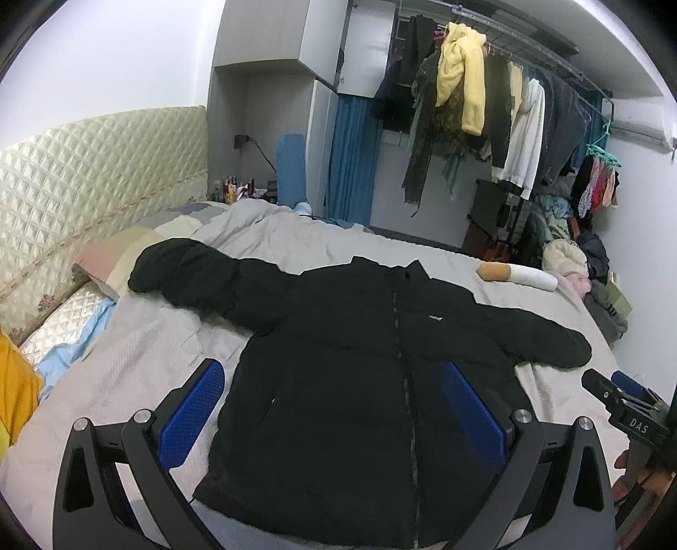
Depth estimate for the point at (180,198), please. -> It's about 1002 millimeters away.
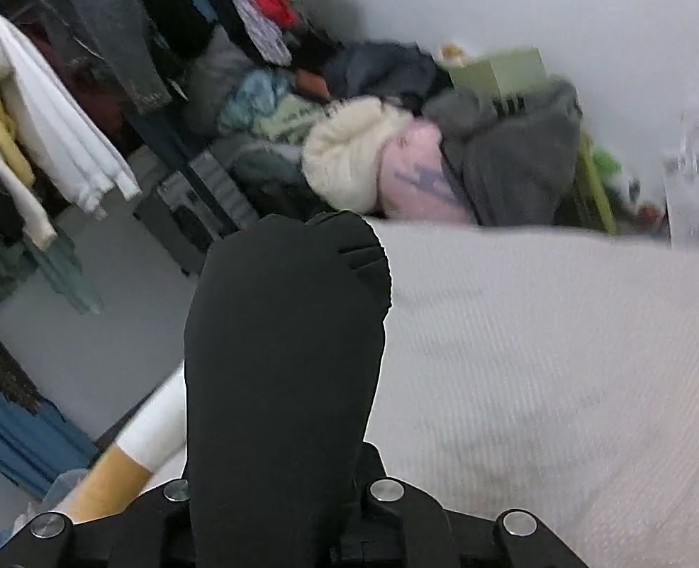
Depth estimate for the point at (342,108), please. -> It's about 1395 millimeters away.
